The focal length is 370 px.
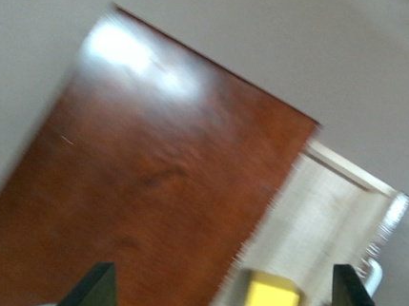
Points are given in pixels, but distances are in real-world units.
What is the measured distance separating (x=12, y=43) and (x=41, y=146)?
342 millimetres

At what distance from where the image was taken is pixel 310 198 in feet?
1.46

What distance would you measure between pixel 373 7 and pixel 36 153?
53.0 centimetres

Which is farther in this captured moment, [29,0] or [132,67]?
[29,0]

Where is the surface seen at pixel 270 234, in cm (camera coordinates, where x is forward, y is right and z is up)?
(45.0, 8.1, -10.0)

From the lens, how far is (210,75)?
383 millimetres

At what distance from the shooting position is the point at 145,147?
389 mm

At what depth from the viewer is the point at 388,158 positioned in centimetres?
54.8

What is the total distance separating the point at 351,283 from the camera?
12.6 centimetres

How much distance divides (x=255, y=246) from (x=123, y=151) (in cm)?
19.6

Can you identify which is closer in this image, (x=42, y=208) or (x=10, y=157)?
(x=42, y=208)

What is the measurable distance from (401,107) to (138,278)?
0.46m

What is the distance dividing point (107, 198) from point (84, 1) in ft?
1.33

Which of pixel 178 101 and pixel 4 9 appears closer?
pixel 178 101

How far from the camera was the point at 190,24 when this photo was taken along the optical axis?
0.61m

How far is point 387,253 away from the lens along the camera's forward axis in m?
0.54

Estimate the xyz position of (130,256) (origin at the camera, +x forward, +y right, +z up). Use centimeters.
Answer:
(38.4, -7.4, -10.4)

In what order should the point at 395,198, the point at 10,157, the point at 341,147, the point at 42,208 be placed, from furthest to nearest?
the point at 10,157, the point at 341,147, the point at 42,208, the point at 395,198

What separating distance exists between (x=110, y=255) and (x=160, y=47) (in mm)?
221

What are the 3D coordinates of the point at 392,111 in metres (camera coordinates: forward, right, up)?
(0.550, 0.296, 0.065)

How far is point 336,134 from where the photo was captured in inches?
22.10

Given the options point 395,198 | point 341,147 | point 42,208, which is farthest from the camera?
point 341,147

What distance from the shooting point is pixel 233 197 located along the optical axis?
372 mm
